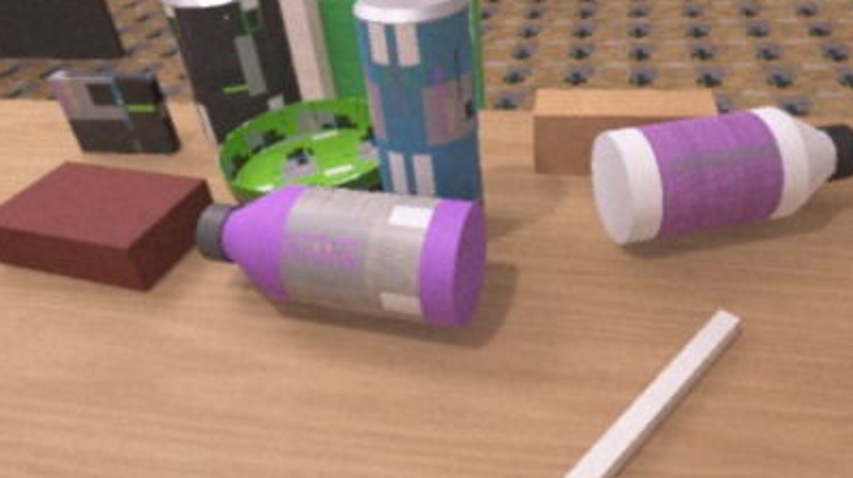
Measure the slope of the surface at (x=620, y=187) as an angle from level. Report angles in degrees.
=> 89 deg
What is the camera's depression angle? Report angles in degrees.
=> 38 deg
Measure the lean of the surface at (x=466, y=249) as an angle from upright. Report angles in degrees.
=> 2 deg
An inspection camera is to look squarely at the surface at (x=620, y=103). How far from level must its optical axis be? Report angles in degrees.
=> 89 deg
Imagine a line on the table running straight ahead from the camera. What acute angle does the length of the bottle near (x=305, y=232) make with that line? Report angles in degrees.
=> 67 deg
